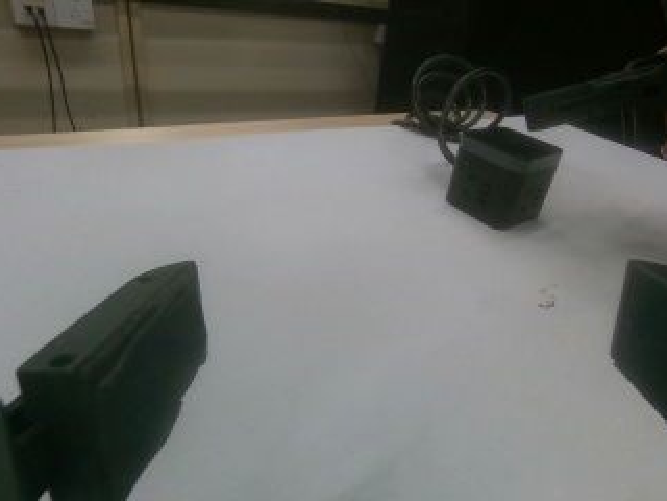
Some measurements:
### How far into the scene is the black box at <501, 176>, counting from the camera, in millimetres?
311 mm.

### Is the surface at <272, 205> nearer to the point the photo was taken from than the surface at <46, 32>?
Yes.

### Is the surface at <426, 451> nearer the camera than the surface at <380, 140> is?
Yes.

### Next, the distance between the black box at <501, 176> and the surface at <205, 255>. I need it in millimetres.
204 mm.

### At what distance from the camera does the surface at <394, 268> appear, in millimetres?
270 mm.

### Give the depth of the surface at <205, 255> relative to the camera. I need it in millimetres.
257 mm.

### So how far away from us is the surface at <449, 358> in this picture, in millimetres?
210 mm.

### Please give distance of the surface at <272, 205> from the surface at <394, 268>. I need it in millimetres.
101 mm.

